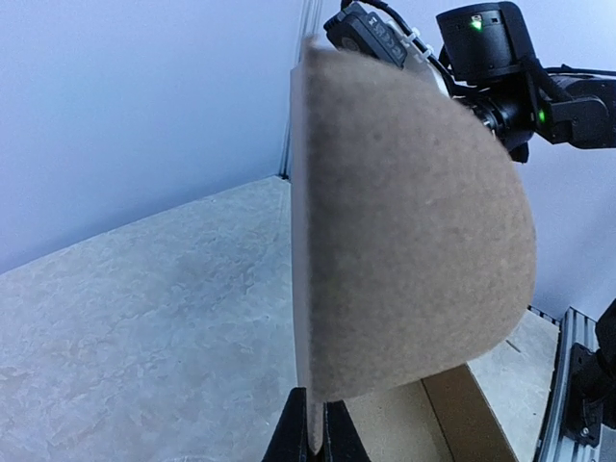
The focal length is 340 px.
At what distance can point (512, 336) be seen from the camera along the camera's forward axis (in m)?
0.452

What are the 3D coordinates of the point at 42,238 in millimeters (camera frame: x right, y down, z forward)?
(-443, 11, 446)

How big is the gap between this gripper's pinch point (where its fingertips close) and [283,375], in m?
0.289

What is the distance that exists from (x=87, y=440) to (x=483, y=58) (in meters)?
0.490

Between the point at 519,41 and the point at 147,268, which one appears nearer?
the point at 519,41

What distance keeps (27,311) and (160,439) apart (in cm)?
27.0

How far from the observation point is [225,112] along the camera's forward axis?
646 millimetres

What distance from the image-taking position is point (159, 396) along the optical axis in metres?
0.305

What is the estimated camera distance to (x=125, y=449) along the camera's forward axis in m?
0.245

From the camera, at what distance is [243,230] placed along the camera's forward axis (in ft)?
1.951

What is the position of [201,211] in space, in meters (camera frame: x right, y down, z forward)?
(-0.206, -0.039, 0.630)

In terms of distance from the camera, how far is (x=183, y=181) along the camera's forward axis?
2.109 feet

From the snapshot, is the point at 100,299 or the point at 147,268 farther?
the point at 147,268

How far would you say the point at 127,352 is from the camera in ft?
1.117

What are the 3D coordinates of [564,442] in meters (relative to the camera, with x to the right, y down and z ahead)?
(0.325, 0.268, 0.286)

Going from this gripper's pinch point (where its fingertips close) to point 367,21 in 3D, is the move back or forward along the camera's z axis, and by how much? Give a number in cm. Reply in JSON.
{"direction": "forward", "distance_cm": 8.5}

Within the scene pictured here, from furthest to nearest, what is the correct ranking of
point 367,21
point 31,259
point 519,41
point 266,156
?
point 266,156, point 31,259, point 519,41, point 367,21

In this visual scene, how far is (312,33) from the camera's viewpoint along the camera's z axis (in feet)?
2.261

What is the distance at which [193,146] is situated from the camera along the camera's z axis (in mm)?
625

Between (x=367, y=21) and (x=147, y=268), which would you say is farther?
(x=147, y=268)

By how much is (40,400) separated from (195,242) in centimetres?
35.0

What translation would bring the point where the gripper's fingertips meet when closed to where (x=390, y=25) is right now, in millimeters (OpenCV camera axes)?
(50, -181, 89)

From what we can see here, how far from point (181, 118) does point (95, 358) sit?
0.436m

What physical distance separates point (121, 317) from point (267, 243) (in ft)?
0.894

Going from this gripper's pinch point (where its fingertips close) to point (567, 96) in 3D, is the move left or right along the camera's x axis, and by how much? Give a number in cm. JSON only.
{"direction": "right", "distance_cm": 19.7}

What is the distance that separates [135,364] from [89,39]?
455 millimetres

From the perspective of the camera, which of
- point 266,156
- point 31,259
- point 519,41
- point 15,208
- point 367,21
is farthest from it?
point 266,156
